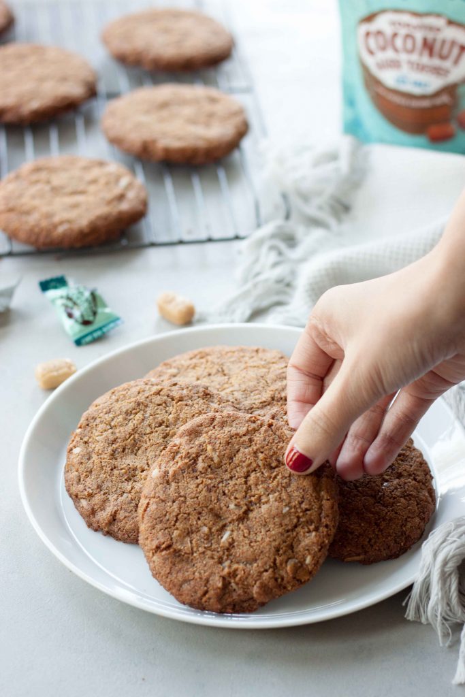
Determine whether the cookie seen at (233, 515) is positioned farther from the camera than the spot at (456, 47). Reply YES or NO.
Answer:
NO
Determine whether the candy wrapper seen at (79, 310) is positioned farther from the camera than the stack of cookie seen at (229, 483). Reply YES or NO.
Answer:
YES
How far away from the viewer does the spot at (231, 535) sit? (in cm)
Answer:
49.2 cm, roughly.
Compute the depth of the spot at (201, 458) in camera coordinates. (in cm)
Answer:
50.9 cm.
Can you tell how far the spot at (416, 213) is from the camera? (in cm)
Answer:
I'd estimate 75.3 cm.
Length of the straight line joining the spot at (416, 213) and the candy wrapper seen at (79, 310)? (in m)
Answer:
About 0.235 m apart.
